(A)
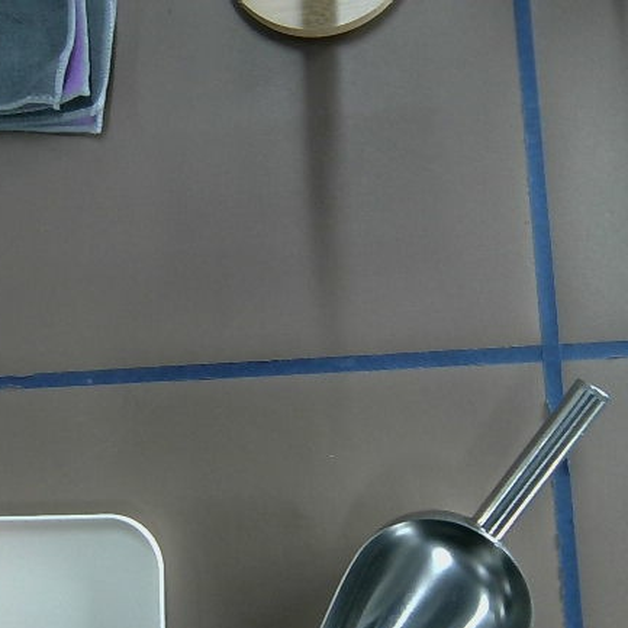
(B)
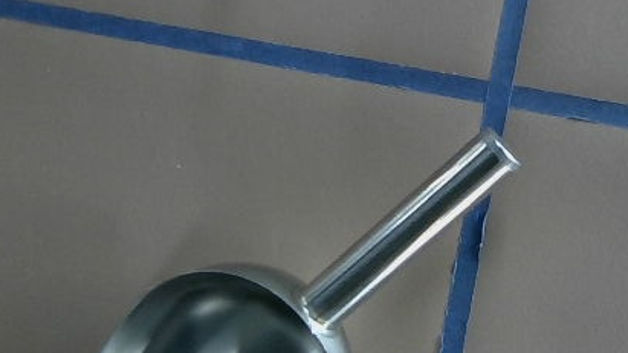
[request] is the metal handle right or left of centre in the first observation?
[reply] right
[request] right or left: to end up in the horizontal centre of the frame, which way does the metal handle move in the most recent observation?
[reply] left
